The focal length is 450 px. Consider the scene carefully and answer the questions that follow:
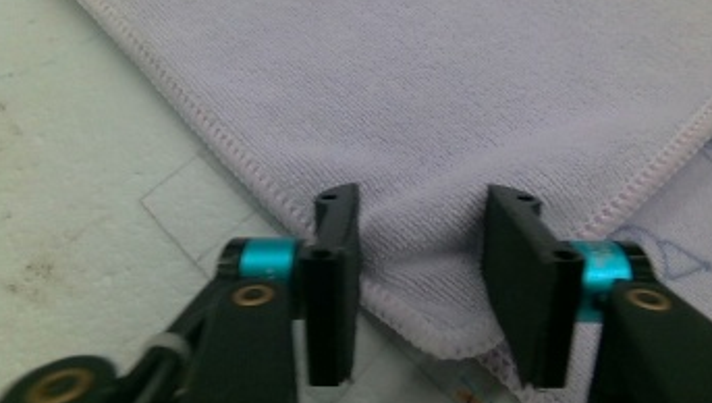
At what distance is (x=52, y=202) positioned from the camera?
0.120 metres

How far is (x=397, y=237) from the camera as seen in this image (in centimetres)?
9.5

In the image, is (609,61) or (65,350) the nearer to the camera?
(65,350)

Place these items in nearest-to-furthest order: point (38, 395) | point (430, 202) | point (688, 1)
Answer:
point (38, 395), point (430, 202), point (688, 1)

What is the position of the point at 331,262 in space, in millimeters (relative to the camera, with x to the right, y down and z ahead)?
(-4, 9, 69)

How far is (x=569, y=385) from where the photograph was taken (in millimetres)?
86

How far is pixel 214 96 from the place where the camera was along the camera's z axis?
0.116 meters

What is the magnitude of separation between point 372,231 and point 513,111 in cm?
5.4

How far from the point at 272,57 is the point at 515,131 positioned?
0.068 m

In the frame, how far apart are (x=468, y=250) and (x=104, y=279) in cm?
8.7

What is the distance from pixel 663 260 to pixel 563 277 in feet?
0.191

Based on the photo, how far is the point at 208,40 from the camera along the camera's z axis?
128mm

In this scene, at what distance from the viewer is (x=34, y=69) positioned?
0.138 metres

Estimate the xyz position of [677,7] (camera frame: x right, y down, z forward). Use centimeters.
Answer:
(10.7, -6.4, 14.3)

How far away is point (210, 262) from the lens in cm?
11.3

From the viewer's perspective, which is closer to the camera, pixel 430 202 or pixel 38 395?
pixel 38 395

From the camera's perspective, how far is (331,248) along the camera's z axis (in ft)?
0.233

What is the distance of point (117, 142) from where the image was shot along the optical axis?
12.7cm

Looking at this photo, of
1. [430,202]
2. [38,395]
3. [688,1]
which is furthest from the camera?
[688,1]

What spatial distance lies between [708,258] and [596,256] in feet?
0.199

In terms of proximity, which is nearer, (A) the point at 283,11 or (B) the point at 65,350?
(B) the point at 65,350

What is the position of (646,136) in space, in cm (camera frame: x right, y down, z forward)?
(7.3, -1.6, 10.8)

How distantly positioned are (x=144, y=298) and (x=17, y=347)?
0.093ft
